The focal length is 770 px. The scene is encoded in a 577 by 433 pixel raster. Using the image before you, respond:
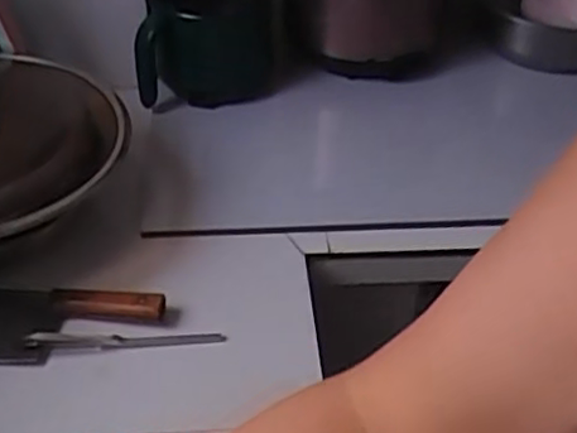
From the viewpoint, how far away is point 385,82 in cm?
110.0

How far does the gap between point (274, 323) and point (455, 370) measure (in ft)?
1.662

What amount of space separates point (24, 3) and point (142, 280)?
539 mm

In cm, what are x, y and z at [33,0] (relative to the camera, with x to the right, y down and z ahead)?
(-36.7, -31.1, 112.3)

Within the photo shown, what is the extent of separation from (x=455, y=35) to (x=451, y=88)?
0.274 ft

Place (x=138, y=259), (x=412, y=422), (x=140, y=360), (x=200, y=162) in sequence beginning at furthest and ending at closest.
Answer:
(x=200, y=162) > (x=138, y=259) > (x=140, y=360) > (x=412, y=422)

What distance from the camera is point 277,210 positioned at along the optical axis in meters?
1.152

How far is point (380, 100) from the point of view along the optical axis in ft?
3.618

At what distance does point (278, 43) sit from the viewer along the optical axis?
110.0 cm

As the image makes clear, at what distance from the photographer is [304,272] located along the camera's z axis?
33.37 inches

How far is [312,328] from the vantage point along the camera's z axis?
2.541 ft

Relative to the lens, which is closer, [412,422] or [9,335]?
[412,422]

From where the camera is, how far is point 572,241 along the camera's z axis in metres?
0.246

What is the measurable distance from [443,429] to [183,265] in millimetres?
585

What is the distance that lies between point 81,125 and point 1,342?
257 mm

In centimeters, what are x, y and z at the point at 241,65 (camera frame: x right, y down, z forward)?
(-6.6, -21.5, 109.5)

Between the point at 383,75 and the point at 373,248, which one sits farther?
the point at 383,75

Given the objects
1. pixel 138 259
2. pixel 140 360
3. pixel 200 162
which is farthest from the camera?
pixel 200 162

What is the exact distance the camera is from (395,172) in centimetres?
115.6

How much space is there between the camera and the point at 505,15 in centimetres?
113.0

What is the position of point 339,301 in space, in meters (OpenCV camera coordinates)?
(0.061, 0.101, 0.918)

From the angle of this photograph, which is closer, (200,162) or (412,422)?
(412,422)

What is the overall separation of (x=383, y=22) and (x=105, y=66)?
47.4 centimetres
